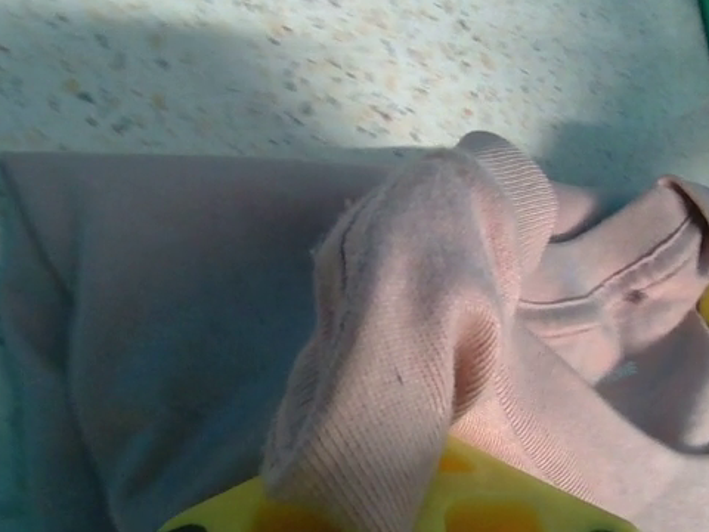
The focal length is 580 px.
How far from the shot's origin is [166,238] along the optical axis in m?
0.116

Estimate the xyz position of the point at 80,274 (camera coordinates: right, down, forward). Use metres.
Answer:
(-0.049, 0.001, 0.106)

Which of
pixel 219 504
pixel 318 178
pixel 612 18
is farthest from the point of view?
pixel 612 18

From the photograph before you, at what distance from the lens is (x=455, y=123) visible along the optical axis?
190 millimetres

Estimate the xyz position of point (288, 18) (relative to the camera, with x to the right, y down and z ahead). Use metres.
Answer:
(-0.017, -0.064, 0.148)

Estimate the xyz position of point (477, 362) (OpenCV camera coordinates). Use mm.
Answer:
(17, 13, 77)

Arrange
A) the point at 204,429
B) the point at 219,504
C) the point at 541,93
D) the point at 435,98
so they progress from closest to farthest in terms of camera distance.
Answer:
the point at 219,504 < the point at 204,429 < the point at 435,98 < the point at 541,93

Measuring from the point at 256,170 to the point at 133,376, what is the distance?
51 mm

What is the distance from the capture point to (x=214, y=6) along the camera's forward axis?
0.441 ft

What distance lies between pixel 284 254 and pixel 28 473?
0.061 metres

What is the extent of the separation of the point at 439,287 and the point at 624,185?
0.787 feet

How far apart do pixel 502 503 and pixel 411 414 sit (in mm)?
19

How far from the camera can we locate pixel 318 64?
0.153 metres

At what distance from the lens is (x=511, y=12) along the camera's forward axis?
0.221m

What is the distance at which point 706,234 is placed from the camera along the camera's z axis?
0.197m

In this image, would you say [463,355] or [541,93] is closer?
[463,355]

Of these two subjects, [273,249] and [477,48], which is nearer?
[273,249]

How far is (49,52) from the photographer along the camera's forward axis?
0.110 metres

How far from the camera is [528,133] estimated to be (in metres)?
0.219

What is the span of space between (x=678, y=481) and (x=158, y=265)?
0.503ft

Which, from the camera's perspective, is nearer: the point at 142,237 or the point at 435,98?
the point at 142,237

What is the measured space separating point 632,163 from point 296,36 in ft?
0.677

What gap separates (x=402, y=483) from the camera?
2.41 inches
